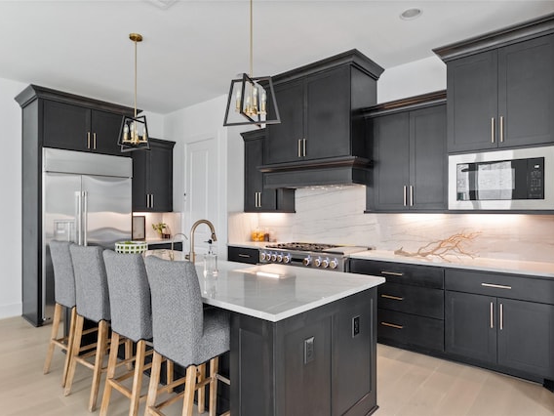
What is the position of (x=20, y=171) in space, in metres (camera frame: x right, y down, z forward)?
(-3.31, -0.47, 4.68)

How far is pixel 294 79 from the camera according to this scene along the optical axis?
4.13 meters

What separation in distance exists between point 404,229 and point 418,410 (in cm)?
197

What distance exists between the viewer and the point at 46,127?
14.4ft

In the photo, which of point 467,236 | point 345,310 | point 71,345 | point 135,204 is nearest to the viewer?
point 345,310

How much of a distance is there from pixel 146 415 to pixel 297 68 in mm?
3495

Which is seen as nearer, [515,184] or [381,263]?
[515,184]

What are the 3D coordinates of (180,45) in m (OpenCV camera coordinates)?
(-0.97, -1.64, 3.66)

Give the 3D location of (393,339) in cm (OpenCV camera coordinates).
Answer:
(114, 129, 356)

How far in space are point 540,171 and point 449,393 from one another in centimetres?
183

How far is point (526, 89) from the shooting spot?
9.37 feet

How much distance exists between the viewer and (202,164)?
563cm

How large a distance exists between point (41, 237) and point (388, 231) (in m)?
4.09

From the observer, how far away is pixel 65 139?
4574mm

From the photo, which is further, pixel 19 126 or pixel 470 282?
pixel 19 126

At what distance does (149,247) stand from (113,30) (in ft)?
10.7

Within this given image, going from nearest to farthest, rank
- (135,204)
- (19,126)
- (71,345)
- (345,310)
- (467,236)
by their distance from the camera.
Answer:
(345,310)
(71,345)
(467,236)
(19,126)
(135,204)

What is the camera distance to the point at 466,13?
2.99 meters

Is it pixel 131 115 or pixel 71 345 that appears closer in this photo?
pixel 71 345

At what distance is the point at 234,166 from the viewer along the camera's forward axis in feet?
17.2

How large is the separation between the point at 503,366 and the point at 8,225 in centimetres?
560

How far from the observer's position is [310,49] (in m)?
3.76

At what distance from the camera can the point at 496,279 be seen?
2.96 metres
